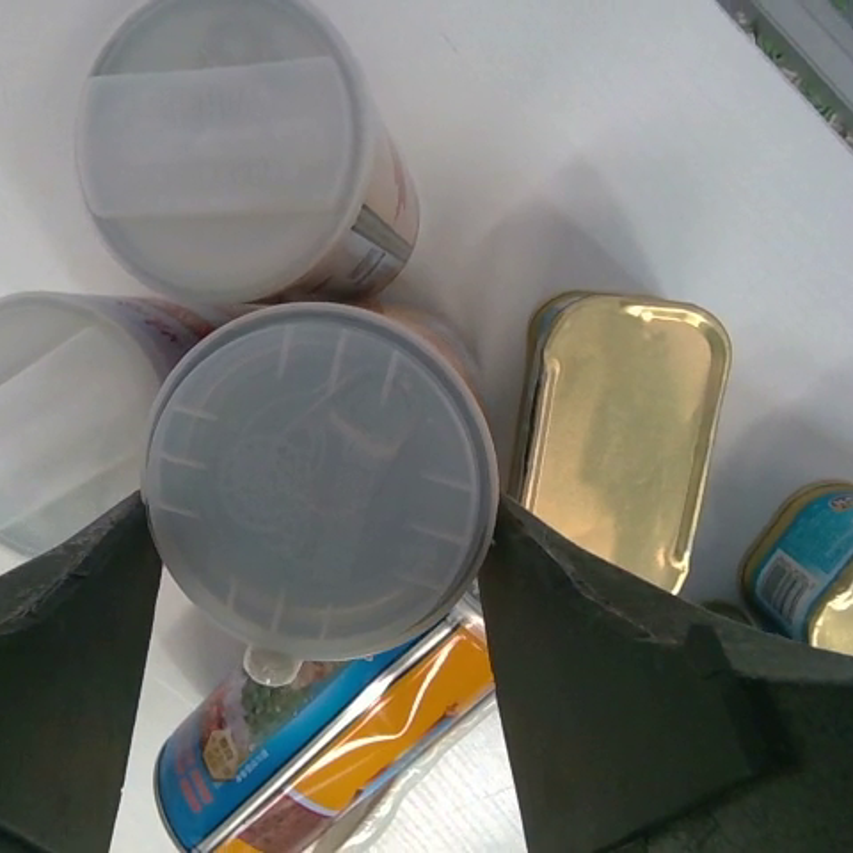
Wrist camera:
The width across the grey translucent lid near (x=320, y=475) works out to 2.5 in.
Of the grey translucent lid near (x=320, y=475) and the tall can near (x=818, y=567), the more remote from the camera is the tall can.
